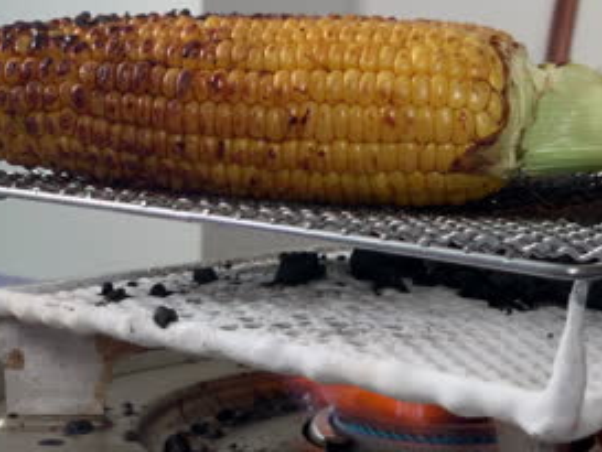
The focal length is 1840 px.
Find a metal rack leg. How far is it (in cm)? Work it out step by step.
Location: (567, 371)
Edges: (554, 437), (585, 281)
Apparent size = sqrt((585 - 554)^2 + (437 - 281)^2) = 159 px
Actual size ≈ 3.6 cm
Depth = focal length * actual size / apparent size = 1840 * 3.6 / 159 = 41.7 cm
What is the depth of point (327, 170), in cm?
51.9
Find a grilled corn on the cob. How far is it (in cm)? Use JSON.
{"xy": [298, 106], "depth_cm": 51.7}
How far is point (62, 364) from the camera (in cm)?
54.2
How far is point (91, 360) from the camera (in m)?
0.545
